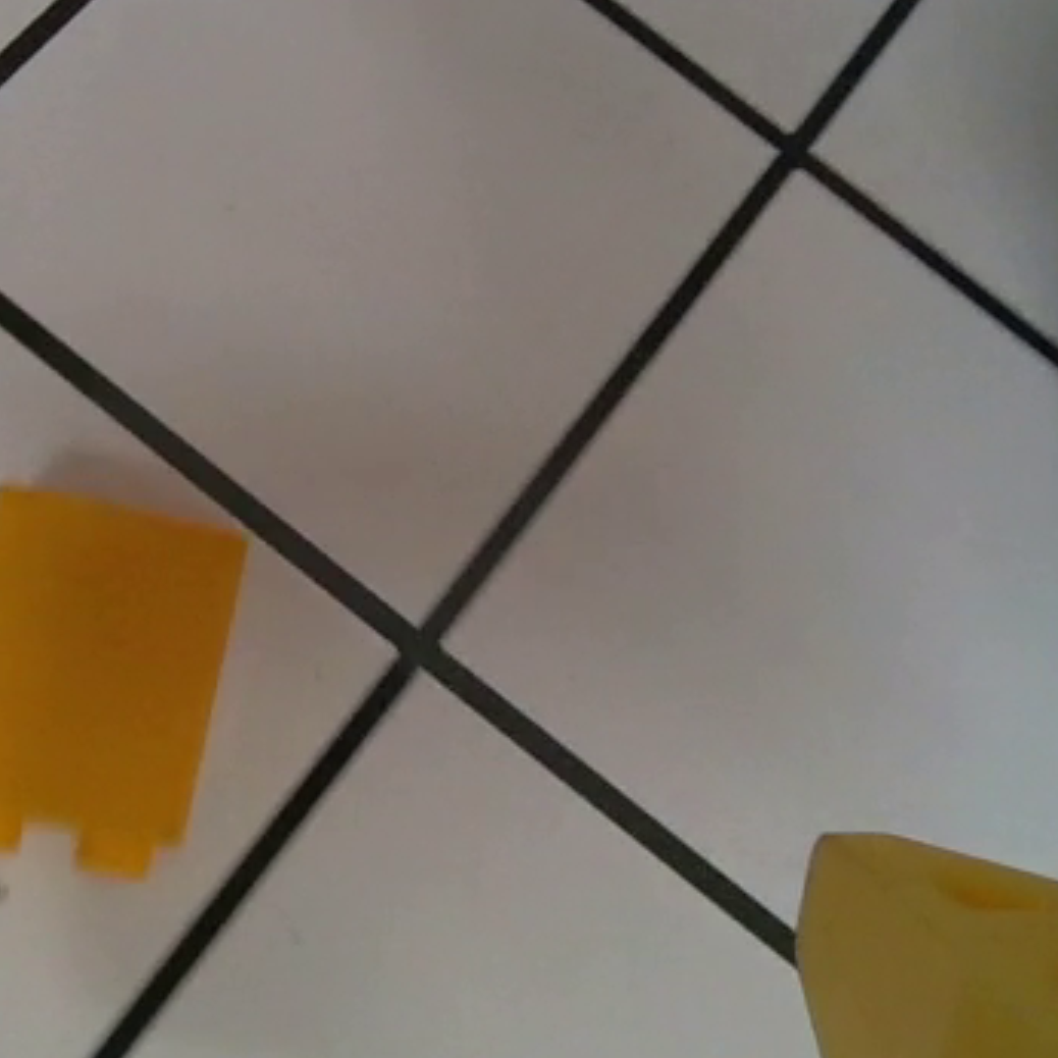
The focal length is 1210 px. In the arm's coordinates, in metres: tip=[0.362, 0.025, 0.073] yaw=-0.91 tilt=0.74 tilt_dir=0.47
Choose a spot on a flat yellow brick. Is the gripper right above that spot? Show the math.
Flat yellow brick: at (84, 674)
Spot straight below the gripper: (284, 844)
Error right in the picture ≈ -0.025 m
Error up in the picture ≈ 0.021 m
Picture right, in the arm's axes = (cos(yaw), sin(yaw)) = (cos(-0.91), sin(-0.91)) = (0.614, -0.790)
Picture up, in the arm's axes = (-sin(yaw), cos(yaw)) = (0.790, 0.614)
Move = error right × picture right + error up × picture up = -0.025 × (0.614, -0.790) + 0.021 × (0.790, 0.614) = (0.001, 0.033) m
Target = tip + move = (0.362, 0.025) + (0.001, 0.033) = (0.363, 0.058) m
Length of the move = √(0.001² + 0.033²) = 0.033 m
Lined up (within 0.02 m)? 0.033 ≥ 0.02, so no
